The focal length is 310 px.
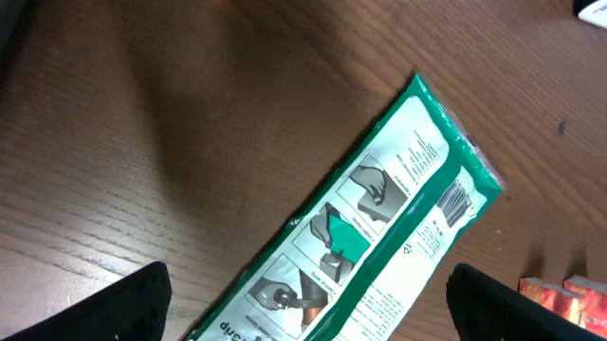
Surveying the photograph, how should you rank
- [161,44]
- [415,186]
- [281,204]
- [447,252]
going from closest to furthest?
[161,44] → [281,204] → [415,186] → [447,252]

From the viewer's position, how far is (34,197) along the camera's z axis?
0.17 m

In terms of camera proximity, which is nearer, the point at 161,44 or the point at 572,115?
the point at 161,44

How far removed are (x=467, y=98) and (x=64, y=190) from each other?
0.31m

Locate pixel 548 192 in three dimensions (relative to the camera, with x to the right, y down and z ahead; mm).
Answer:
(264, 23, 332)

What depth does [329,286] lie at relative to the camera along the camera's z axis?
222 mm

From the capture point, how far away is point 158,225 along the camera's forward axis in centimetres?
19.0

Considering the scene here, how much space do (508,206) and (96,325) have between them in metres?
0.35

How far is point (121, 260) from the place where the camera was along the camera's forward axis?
7.20 inches

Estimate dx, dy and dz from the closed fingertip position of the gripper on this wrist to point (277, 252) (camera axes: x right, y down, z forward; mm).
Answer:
(-19, 21, 113)

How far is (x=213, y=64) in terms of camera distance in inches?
7.74

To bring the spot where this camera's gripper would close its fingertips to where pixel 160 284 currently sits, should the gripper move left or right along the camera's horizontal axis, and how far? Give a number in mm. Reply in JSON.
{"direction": "left", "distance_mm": 43}

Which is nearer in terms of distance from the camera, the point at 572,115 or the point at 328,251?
the point at 328,251

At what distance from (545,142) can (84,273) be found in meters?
0.42

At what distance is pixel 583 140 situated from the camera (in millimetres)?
352

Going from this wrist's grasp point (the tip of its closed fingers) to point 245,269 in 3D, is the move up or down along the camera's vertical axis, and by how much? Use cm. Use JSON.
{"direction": "down", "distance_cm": 3.4}

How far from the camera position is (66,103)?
0.17m

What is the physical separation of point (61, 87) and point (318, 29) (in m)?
0.16

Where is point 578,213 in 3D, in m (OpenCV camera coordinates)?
(0.318, 0.049, 0.356)

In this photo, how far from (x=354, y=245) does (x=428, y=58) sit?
170 millimetres

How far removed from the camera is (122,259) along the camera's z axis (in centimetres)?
18.3

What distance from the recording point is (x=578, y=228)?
1.173 feet

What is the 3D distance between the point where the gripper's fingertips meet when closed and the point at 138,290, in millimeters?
46

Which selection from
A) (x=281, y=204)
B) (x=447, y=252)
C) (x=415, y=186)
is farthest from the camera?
(x=447, y=252)

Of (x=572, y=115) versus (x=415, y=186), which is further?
(x=572, y=115)

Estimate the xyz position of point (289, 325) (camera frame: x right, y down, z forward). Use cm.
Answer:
(-1.2, 10.8, 21.5)

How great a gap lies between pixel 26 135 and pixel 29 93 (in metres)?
0.02
